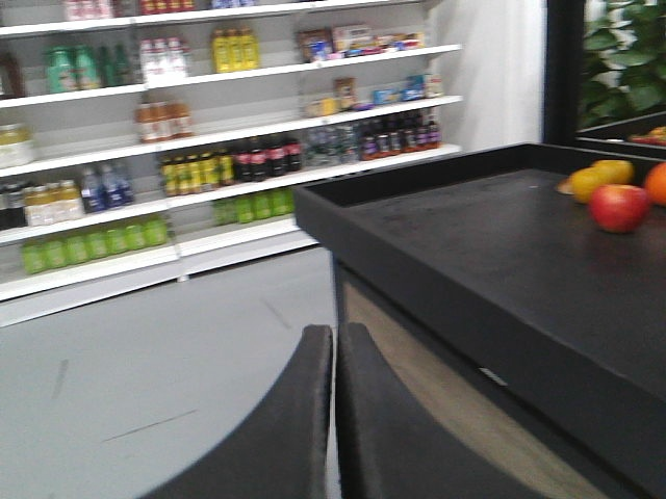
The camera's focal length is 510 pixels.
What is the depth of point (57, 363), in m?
2.057
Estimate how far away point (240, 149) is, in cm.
294.3
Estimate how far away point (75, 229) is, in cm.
268.1
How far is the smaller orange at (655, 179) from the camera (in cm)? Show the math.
True size ≈ 7.3 cm
Edges: (655, 166), (655, 203)
Apparent size = 203 - 166 = 37 px
Depth = focal length × true size / apparent size = 510 × 7.3 / 37 = 100.6 cm
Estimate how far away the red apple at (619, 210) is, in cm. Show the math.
True size ≈ 8.4 cm
Edges: (619, 184), (619, 232)
Apparent size = 232 - 184 = 48 px
Depth = focal length × true size / apparent size = 510 × 8.4 / 48 = 89.2 cm
